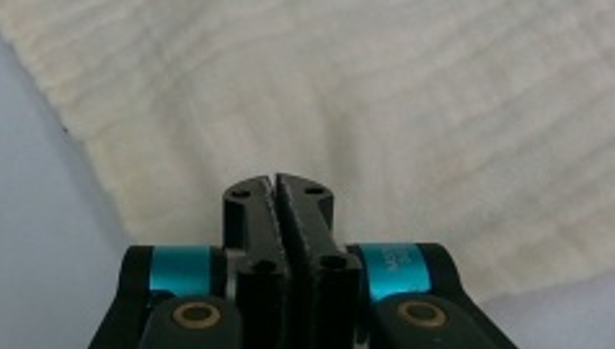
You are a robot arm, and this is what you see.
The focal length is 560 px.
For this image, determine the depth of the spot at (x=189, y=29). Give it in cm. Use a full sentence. The estimated depth of the spot at (x=189, y=29) from the camera is 13.5 cm.
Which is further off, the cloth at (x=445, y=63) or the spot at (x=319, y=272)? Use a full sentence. Between the spot at (x=319, y=272) and the cloth at (x=445, y=63), the one that lies farther from the camera is the cloth at (x=445, y=63).
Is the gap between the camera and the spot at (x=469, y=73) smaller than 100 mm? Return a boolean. False
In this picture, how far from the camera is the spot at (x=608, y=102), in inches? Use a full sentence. Along the camera's viewing axis, the spot at (x=608, y=102) is 5.2 in out.
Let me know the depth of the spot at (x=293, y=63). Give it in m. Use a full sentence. The depth of the spot at (x=293, y=63) is 0.132 m.
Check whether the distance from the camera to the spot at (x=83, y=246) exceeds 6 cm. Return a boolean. True
